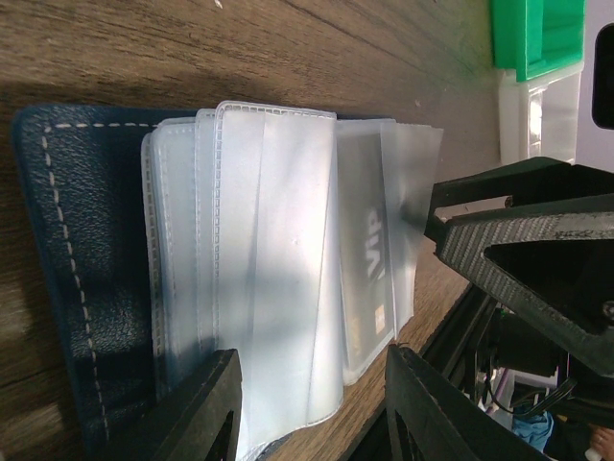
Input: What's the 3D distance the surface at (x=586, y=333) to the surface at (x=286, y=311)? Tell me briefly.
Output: About 0.108 metres apart.
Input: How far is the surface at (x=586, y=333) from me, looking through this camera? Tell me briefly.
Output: Looks like 0.130 metres.
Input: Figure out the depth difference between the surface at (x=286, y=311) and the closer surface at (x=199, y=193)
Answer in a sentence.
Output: Depth difference is 0.024 metres.
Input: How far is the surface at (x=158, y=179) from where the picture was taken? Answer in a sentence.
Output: The depth is 0.073 metres.
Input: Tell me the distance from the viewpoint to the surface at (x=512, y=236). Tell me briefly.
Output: Somewhere near 0.128 metres.
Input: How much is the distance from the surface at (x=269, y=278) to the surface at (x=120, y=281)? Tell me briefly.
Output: Roughly 0.036 metres.
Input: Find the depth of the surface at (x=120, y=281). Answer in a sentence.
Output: It's roughly 0.074 metres from the lens.
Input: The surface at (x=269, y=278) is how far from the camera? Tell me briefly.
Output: Somewhere near 0.097 metres.
